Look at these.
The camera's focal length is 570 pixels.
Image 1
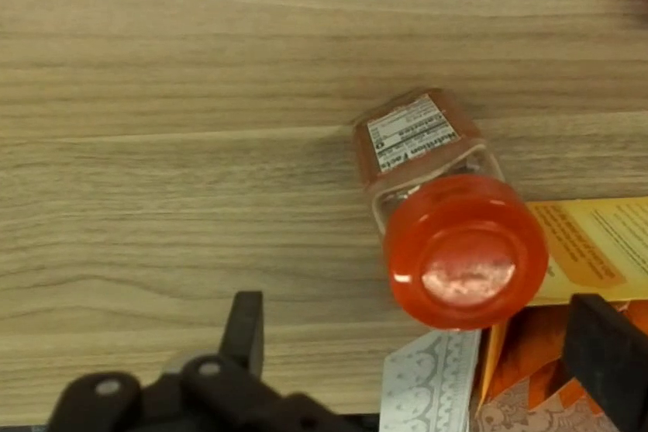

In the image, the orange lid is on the right.
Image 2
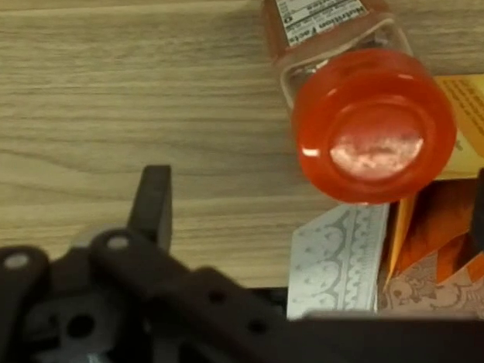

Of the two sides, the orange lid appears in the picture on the right.
